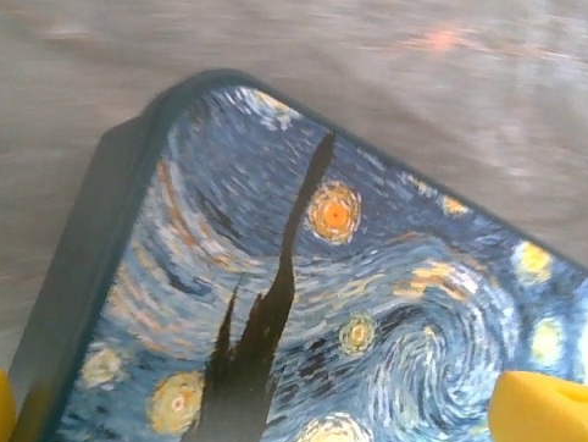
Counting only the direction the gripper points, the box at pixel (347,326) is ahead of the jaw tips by 1.0 centimetres.
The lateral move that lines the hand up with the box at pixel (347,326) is 2.0 centimetres to the right.
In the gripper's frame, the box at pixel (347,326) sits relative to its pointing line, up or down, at 0.9 centimetres up.
